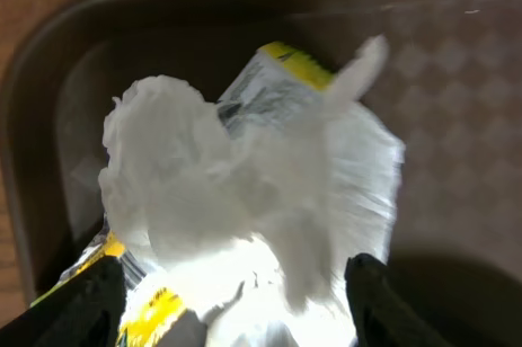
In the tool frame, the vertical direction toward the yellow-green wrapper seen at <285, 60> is up.
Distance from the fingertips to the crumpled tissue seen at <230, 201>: 0.02 m.
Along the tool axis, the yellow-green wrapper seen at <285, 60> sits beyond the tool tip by 0.07 m.
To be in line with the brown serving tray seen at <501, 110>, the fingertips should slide 0.11 m right.
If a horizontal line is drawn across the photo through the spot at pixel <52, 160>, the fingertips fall below it.
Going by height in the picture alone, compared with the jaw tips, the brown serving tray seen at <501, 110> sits higher.
